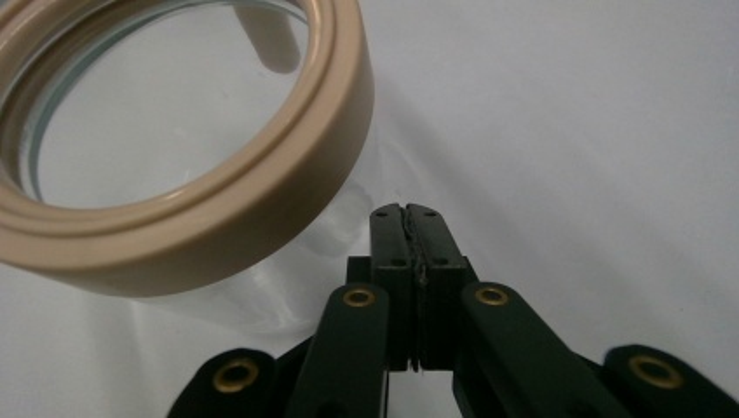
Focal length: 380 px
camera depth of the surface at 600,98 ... 16.1 cm.
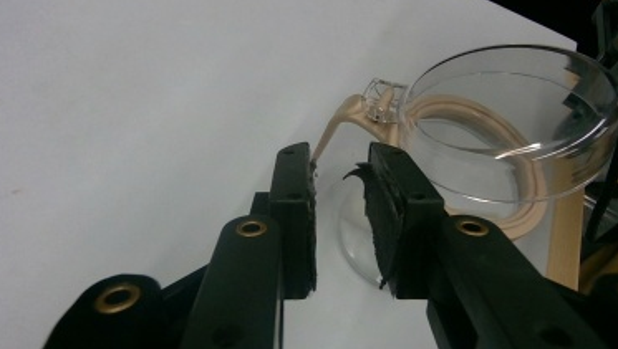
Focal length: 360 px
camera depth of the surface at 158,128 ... 25.0 cm.
